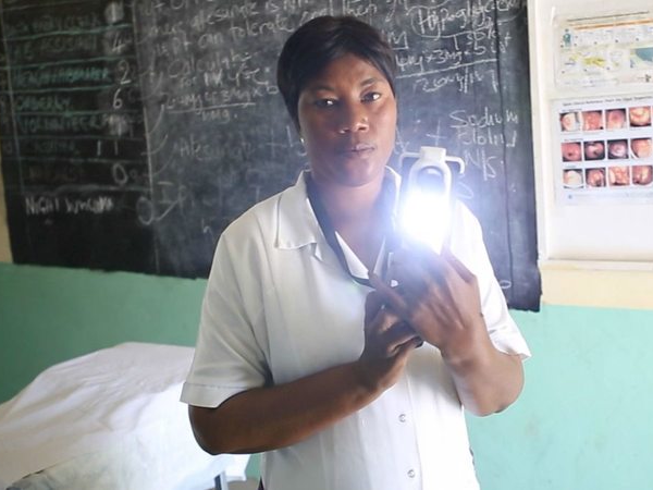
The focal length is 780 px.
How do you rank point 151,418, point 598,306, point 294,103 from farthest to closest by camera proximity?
point 598,306
point 151,418
point 294,103

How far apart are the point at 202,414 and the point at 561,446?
65.9 inches

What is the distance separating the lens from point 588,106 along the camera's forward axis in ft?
7.28

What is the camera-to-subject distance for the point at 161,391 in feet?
6.75

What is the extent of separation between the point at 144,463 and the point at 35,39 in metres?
2.28

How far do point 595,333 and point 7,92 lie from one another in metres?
2.76

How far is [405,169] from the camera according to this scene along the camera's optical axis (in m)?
1.04

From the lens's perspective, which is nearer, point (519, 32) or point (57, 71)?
point (519, 32)

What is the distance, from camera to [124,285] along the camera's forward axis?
11.1ft

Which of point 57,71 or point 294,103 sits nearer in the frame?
point 294,103

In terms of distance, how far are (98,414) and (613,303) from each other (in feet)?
4.80

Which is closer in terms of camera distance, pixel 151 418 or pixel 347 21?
pixel 347 21

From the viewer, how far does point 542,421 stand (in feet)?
8.07

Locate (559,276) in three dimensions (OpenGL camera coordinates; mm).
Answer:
(693, -92, -2352)

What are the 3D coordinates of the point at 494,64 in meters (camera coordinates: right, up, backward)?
(0.50, 0.54, -2.35)

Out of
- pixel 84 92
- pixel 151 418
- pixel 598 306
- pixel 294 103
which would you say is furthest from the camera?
pixel 84 92

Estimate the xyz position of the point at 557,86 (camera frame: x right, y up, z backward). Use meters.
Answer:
(0.66, 0.45, -2.25)

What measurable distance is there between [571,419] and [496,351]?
149 centimetres

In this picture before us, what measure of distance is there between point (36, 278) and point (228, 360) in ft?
9.42

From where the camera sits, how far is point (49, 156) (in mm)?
3503

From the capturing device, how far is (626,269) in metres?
2.24

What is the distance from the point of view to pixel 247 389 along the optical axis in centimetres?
108

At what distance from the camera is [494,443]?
2566 mm
